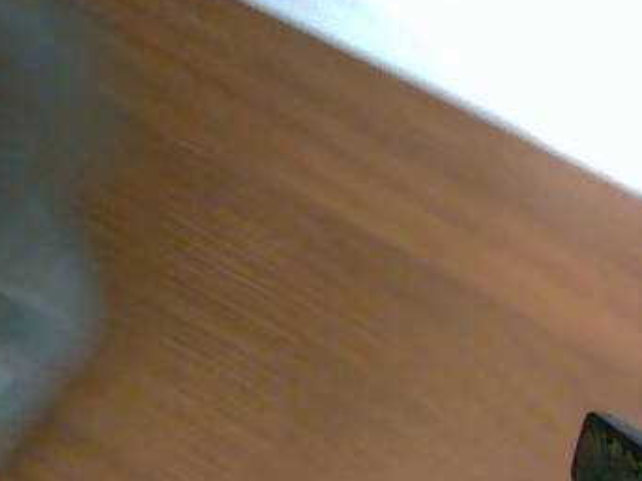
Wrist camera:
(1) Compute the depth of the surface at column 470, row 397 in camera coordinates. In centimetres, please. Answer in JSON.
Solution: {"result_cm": 44.8}
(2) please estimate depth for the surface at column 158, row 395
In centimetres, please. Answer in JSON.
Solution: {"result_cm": 41.3}
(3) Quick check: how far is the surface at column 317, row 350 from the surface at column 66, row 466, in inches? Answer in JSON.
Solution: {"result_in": 7.3}
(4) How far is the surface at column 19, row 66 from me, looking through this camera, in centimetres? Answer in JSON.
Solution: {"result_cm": 48.5}
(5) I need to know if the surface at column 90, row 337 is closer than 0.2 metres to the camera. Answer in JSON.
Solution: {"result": false}
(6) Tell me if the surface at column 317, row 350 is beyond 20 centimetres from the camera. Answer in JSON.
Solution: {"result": true}
